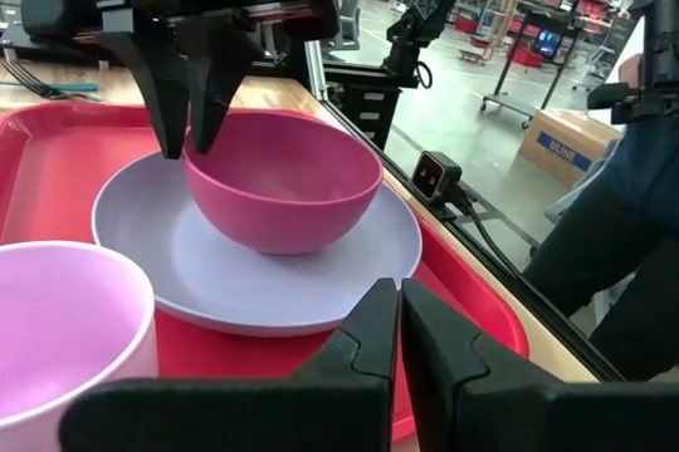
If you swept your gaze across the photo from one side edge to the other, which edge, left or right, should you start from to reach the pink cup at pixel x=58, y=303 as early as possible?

Left

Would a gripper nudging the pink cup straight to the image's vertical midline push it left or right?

Right

